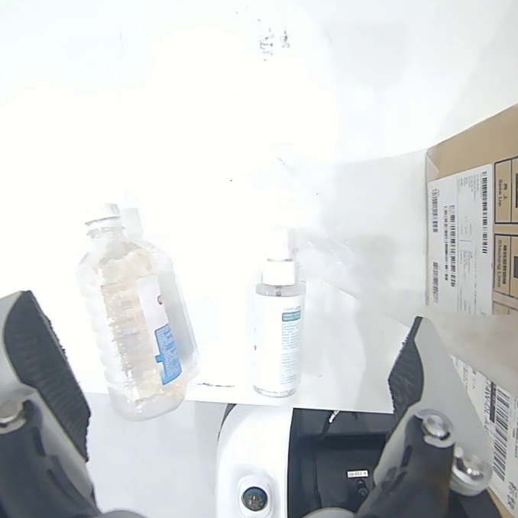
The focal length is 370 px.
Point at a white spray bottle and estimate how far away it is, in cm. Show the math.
Location: (278, 332)
Endpoints: (271, 397), (282, 232)
Apparent size = sqrt((282 - 271)^2 + (397 - 232)^2) = 165 px
Actual size ≈ 14.1 cm
Distance = focal length * actual size / apparent size = 370 * 14.1 / 165 = 31.6 cm
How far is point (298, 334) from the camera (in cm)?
30.8
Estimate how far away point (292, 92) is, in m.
0.29
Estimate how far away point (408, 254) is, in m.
0.31
